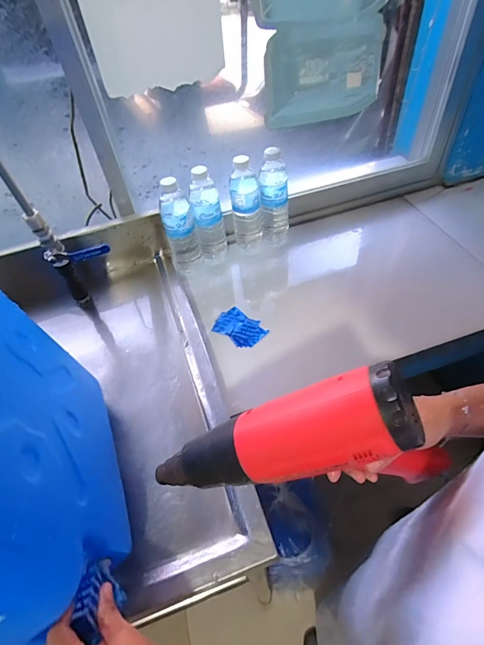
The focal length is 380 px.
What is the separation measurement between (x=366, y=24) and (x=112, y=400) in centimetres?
76.1

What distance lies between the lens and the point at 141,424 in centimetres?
57.0

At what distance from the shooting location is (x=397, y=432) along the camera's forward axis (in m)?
0.276

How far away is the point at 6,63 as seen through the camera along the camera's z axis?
0.577m

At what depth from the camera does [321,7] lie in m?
0.603

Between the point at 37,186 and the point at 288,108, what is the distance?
19.34 inches

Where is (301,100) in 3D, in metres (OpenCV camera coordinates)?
(0.111, -0.414, 0.709)

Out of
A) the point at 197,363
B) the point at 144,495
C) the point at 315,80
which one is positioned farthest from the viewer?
the point at 315,80

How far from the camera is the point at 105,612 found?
338 millimetres

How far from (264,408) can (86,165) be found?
59.2 cm

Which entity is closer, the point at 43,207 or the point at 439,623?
the point at 439,623

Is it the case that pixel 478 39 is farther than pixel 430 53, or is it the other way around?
pixel 430 53

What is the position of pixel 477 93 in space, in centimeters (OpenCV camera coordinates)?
(49.4, -48.1, 79.8)

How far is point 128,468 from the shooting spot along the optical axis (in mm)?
529

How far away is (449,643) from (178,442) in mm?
381

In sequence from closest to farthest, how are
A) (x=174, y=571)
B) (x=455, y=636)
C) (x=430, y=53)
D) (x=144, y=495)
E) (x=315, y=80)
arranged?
(x=455, y=636) → (x=174, y=571) → (x=144, y=495) → (x=315, y=80) → (x=430, y=53)

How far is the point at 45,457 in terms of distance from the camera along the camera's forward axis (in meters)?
0.328

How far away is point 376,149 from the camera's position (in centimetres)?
96.3

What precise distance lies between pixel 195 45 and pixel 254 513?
2.471 feet

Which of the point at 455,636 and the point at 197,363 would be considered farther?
the point at 197,363

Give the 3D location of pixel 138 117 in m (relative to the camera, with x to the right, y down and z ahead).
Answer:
(-0.177, -0.348, 0.644)

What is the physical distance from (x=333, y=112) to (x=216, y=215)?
1.018ft

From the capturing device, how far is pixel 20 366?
1.194 feet
